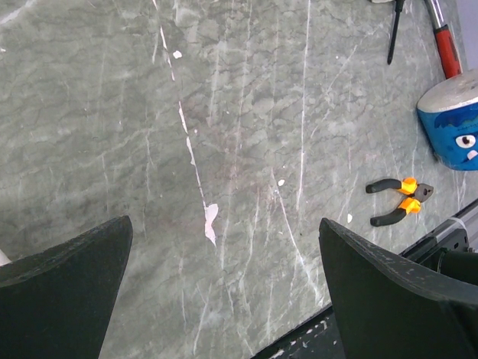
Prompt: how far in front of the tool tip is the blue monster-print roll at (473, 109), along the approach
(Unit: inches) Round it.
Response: 10 in ahead.

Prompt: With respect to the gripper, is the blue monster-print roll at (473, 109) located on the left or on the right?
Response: The answer is right.

